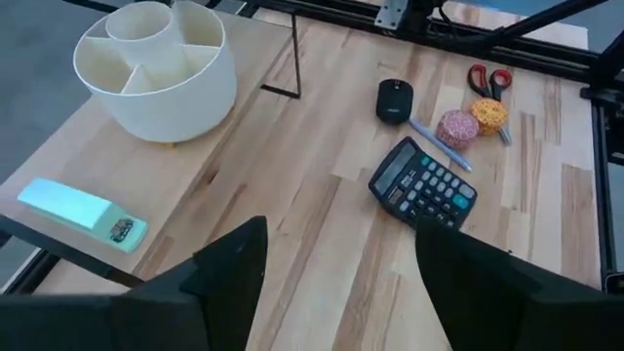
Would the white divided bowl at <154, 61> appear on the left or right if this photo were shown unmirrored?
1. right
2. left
2.
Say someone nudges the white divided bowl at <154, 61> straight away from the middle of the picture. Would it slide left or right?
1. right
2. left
2.
